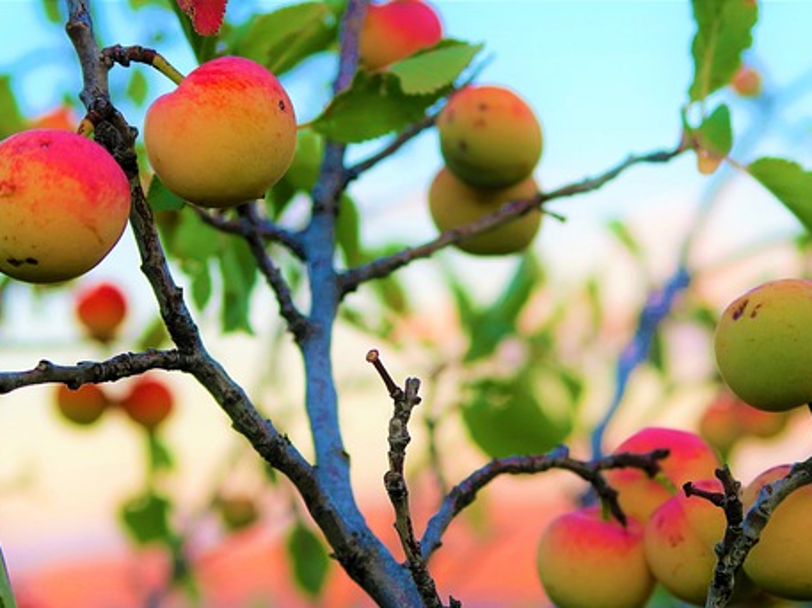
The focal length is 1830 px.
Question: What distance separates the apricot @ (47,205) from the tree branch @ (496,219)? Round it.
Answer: 18 cm.

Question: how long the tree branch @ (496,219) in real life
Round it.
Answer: 10 cm.

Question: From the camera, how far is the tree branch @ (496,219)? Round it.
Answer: 51 cm.

